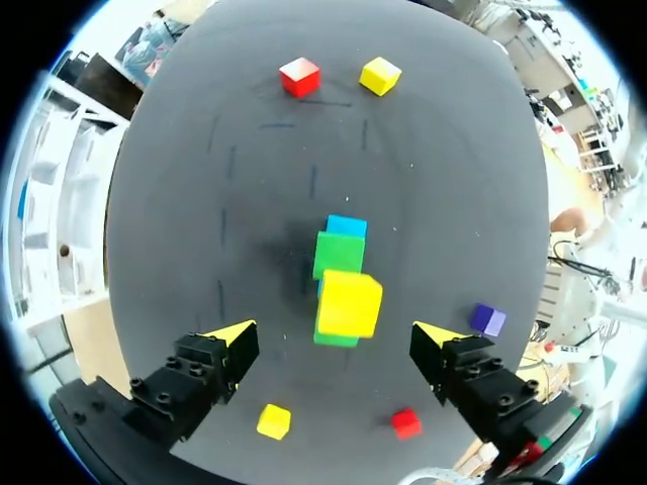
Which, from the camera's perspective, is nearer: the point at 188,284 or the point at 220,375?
the point at 220,375

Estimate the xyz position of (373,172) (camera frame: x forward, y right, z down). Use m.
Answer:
(0.192, 0.038, -0.072)

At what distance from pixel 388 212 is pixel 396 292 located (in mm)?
78

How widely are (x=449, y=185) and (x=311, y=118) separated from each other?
0.525ft

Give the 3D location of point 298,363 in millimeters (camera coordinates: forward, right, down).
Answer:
(196, -36, 121)

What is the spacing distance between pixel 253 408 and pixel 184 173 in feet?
0.946

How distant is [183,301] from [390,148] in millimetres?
272

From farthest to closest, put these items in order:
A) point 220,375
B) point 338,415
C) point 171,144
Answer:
point 338,415, point 171,144, point 220,375

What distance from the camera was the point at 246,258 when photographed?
0.617 ft

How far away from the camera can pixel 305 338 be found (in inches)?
7.69

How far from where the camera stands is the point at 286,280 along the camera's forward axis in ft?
0.629

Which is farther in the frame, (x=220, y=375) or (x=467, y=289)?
(x=467, y=289)

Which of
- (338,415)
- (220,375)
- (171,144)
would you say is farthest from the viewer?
(338,415)

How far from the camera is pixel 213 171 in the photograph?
182 millimetres

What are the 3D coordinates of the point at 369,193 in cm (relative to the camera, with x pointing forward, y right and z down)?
(19.3, 3.4, -5.0)

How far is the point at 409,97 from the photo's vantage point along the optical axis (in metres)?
0.192

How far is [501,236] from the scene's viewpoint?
20.6 cm

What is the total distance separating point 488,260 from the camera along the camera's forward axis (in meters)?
0.206

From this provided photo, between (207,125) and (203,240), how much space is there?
0.129 metres

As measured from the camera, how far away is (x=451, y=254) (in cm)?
20.1

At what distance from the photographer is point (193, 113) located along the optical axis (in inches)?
6.89

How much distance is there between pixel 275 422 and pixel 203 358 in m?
0.194
